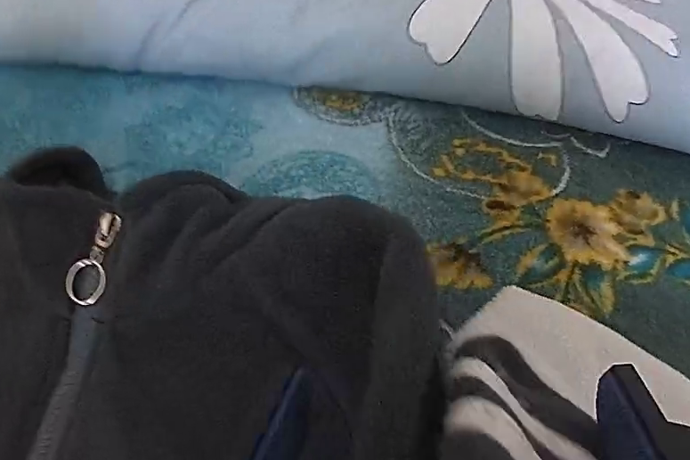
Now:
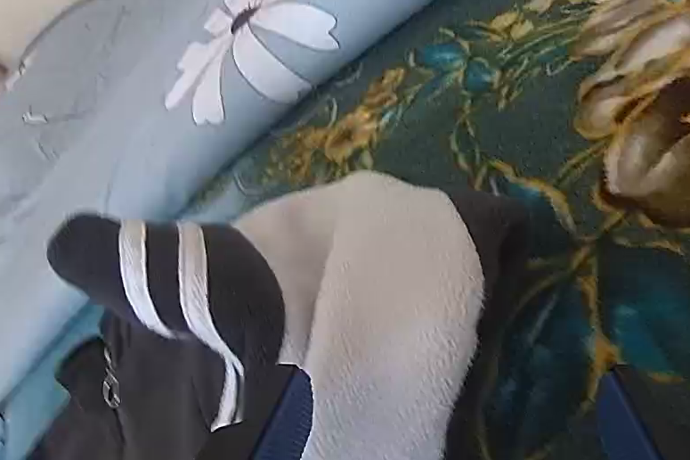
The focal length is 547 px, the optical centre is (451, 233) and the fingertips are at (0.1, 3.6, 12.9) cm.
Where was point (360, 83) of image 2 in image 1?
[605, 172]
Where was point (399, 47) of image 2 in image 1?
[659, 173]
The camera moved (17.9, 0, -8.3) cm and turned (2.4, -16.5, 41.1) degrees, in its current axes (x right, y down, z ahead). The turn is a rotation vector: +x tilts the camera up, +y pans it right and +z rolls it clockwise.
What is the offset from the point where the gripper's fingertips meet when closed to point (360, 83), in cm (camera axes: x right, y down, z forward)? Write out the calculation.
In image 1: (605, 172)
Lens distortion: small
Corrected for the turn = (605, 172) rotated by (-2.4, 16.5, -41.1) degrees = (695, 35)
Shift in x = 695 − 360 = 335 px
Pixels from centre = 695 − 451 = 244 px
Depth = (focal length × move right − pixels from centre × move ahead) / shift = (547 × 17.9 − 244 × (-8.3)) / 335 = (9791.3 − (-2025.2)) / 335 = 11816.5 / 335 = 35.3 cm
Right of the camera ≈ -6.1 cm
Down from the camera ≈ -10.0 cm
From the fingertips = (right, down, depth) − fingertips = (-6.1, -10.0, 35.3) − (0.1, 3.6, 12.9) = (-6.2, -13.6, 22.4) cm
Would the fingertips close on that exact spot? no
